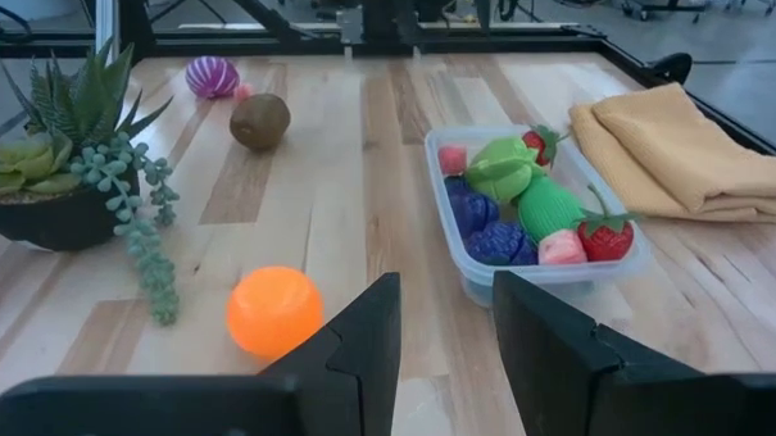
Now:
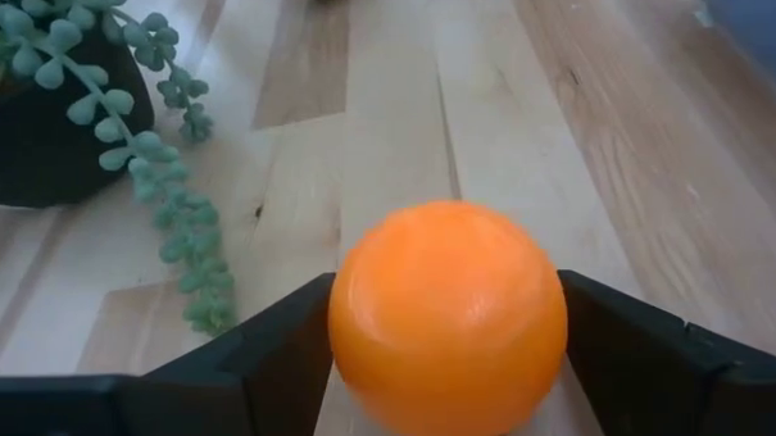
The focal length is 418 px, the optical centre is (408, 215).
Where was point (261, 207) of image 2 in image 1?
[198, 266]
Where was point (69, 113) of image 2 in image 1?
[107, 204]
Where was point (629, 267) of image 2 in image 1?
hidden
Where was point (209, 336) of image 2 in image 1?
[162, 323]
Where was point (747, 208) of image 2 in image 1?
[424, 290]
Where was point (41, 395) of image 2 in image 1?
on the gripper
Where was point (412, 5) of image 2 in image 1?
[309, 167]
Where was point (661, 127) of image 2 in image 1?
[405, 252]
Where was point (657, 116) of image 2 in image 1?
[406, 246]
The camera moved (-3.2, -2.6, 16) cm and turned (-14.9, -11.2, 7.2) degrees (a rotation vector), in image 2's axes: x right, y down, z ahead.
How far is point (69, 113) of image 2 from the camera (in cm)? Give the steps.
Match in image 1: (107, 204)
Lens distortion: small
Without the rotation = (107, 204) rotated by (14.9, 11.2, -7.2) degrees = (205, 130)
Shift in x = 205 − 69 = 136 px
Pixels from centre = 205 − 408 = -203 px
Depth = (focal length × move right − pixels from centre × move ahead) / shift = (418 × (-3.2) − (-203) × 16) / 136 = (-1337.6 − (-3248)) / 136 = 1910.4 / 136 = 14.0 cm
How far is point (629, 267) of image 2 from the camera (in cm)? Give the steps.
Match in image 1: hidden, so can't triangulate
Depth ≈ 11.8 cm
